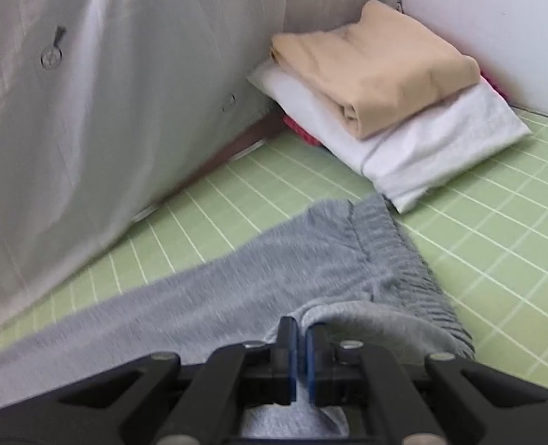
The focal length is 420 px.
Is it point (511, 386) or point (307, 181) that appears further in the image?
point (307, 181)

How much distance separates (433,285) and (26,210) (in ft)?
1.731

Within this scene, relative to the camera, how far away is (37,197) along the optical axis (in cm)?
52.1

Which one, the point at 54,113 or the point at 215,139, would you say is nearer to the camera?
the point at 54,113

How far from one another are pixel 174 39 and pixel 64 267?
373 mm

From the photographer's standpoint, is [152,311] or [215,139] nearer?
[152,311]

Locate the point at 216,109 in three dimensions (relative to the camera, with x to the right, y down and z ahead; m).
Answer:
(-0.088, -0.170, 0.615)

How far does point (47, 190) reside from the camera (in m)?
0.524

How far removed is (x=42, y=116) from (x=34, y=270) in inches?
9.57

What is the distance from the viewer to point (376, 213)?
416mm

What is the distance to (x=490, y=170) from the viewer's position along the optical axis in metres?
0.449

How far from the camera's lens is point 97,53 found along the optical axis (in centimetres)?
45.5

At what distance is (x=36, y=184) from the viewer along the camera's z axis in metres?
0.512

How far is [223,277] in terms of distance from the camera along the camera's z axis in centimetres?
44.5

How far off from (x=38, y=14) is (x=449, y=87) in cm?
51.0

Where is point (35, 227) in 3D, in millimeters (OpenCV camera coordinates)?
(-350, 8, 541)

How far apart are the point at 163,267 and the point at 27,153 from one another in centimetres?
24.4

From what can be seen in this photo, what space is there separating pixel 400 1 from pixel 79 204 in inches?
23.63

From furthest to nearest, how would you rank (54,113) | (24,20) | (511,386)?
(54,113) → (24,20) → (511,386)

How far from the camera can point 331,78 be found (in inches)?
19.44

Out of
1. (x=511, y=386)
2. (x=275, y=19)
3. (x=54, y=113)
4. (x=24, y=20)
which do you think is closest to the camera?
(x=511, y=386)

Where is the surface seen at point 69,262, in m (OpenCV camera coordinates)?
(-0.317, 0.061, 0.590)

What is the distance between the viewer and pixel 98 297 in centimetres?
53.4
